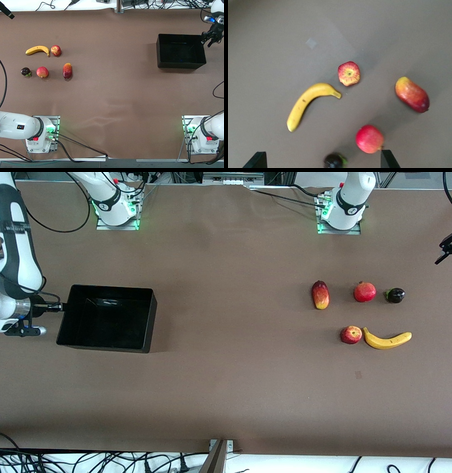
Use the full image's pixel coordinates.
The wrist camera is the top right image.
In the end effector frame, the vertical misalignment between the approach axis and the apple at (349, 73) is 0.052 metres up.
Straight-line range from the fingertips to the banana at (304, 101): 0.407 metres.
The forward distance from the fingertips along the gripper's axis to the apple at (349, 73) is 0.384 metres.
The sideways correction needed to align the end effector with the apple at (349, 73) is 0.044 metres right.
